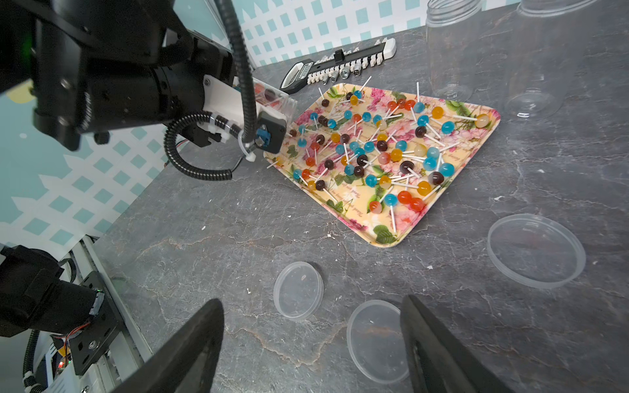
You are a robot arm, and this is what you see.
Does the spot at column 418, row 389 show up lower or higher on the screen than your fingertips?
lower

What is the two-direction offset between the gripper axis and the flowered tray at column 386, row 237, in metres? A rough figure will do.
right 0.08 m / down 0.06 m

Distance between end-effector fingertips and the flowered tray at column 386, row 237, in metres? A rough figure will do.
roughly 0.16 m

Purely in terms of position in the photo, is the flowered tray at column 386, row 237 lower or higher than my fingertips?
higher

